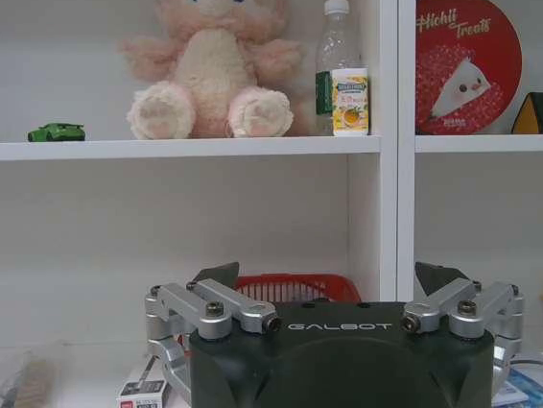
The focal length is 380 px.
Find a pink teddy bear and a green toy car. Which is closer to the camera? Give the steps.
Pink teddy bear: at (209, 54), depth ≈ 50.0 cm
Green toy car: at (57, 132), depth ≈ 43.6 cm
Depths: 43.6 < 50.0
Closer to the camera: green toy car
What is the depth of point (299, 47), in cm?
52.1
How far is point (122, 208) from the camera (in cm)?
63.2
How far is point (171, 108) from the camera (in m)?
0.415
